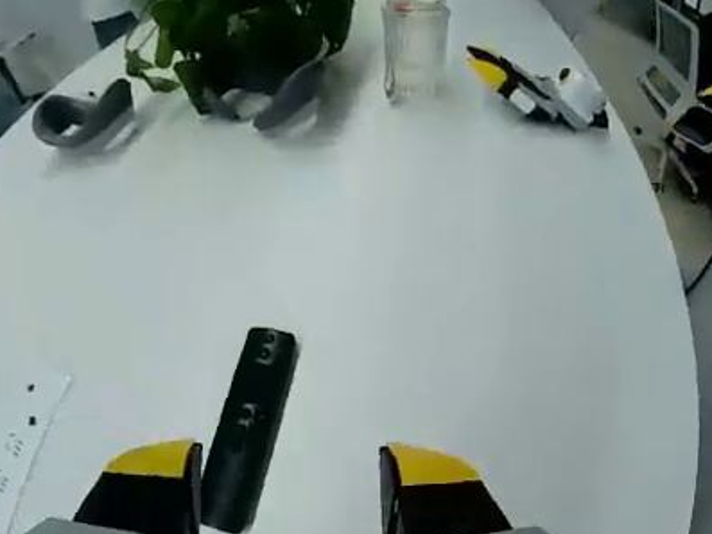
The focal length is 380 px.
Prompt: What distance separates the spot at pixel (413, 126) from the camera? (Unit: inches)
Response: roughly 17.0 inches

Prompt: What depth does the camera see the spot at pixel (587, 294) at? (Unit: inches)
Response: roughly 11.9 inches

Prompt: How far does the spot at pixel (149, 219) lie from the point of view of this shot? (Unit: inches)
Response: roughly 13.9 inches

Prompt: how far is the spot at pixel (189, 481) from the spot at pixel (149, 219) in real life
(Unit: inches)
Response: roughly 13.6 inches

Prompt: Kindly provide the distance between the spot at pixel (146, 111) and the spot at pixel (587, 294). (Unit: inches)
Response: roughly 24.4 inches

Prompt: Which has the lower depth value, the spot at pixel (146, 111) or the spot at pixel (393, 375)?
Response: the spot at pixel (393, 375)

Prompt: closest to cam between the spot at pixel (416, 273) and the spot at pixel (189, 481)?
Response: the spot at pixel (189, 481)

